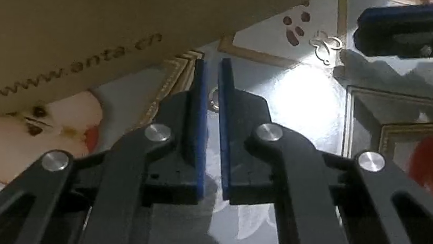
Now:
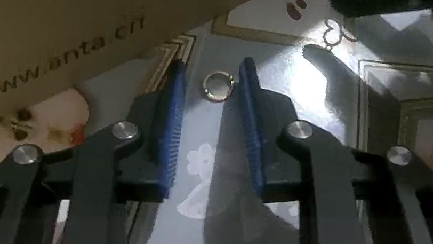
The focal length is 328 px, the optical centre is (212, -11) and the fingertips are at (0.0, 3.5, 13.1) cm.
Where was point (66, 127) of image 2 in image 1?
[79, 127]
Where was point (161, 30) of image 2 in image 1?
[174, 45]
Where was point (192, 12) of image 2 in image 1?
[204, 32]
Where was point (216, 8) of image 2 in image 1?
[224, 29]
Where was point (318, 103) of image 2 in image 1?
[309, 121]
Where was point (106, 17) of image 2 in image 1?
[129, 30]
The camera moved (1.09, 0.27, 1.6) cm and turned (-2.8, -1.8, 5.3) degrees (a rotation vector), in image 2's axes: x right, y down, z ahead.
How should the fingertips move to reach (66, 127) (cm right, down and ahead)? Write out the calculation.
In image 1: (79, 127)
Lens distortion: too large to triangulate
Depth: about 11.5 cm
Right of the camera: about -5.9 cm
Down from the camera: about 5.6 cm
From the fingertips = (right, down, depth) - fingertips = (-5.9, 5.6, 11.5) - (0.0, 3.5, 13.1) = (-5.9, 2.1, -1.6) cm
Is that point where the fingertips would close? no
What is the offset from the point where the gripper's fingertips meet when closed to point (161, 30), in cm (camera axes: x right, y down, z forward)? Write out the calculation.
In image 1: (174, 45)
Lens distortion: small
Without the rotation = (174, 45) rotated by (2.8, 1.8, -5.3) degrees = (189, 31)
Shift in x = 189 - 161 = 28 px
Pixels from centre = 189 - 212 = -23 px
Depth = (focal length * move right - pixels from centre * move ahead) / shift = (328 * 1.09 - (-23) * 1.6) / 28 = (357.52 - (-36.8)) / 28 = 394.32 / 28 = 14.1 cm
Right of the camera = (x - centre x) * depth / focal length = (161 - 212) * 14.1 / 328 = -2.2 cm
Down from the camera = (y - centre y) * depth / focal length = (30 - (-11)) * 14.1 / 328 = 1.8 cm
From the fingertips = (right, down, depth) - fingertips = (-2.2, 1.8, 14.1) - (0.0, 3.5, 13.1) = (-2.2, -1.7, 1.0) cm
Is that point where the fingertips would close? maybe
